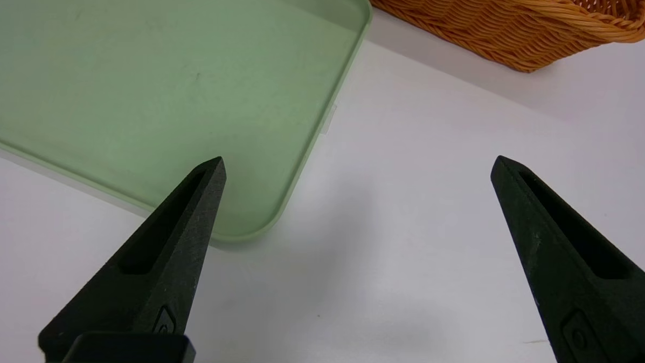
Q1. Quick one: depth of pixel (1, 248)? (in centimetres) Round it. Leave out the unit.
A1. 21

Q2. Tell me the distance from the camera to pixel (514, 157). (in centimetres) Round it. Leave out the unit.
A2. 30

Q3. Please estimate how far pixel (312, 247) lies from the bare green tray at pixel (141, 83). (in centimetres) Round it. Leave out the unit.
A3. 18

Q4. I want to know how far pixel (452, 299) is from the camera. (in centimetres) Round it. Leave out the unit.
A4. 24

Q5. From where the camera stands, is pixel (552, 147) or pixel (312, 247) closer?
A5. pixel (312, 247)

Q6. Give me the depth of the bare green tray at pixel (141, 83). (in centimetres) Round it. Leave out the unit.
A6. 27

